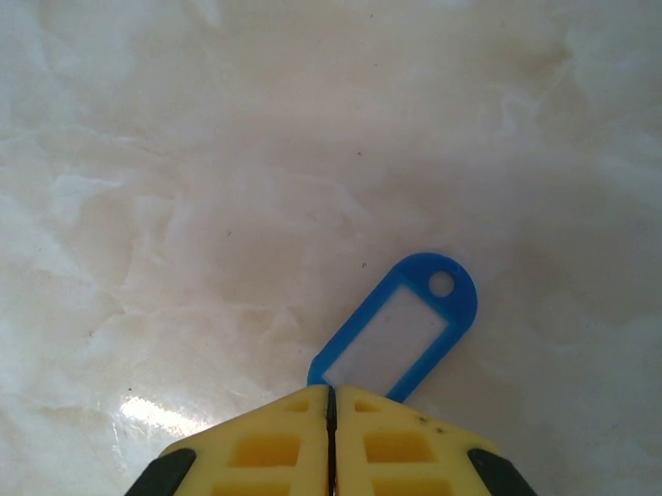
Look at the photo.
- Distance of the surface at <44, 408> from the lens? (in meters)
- ~0.115 meters
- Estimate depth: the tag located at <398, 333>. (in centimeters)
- ~9.7 centimeters
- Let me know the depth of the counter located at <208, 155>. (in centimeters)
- ~10.6 centimeters
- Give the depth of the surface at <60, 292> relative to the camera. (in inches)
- ~4.5 inches
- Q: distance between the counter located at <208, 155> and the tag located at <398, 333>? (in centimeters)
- ~6.6 centimeters
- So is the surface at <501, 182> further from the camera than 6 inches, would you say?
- no
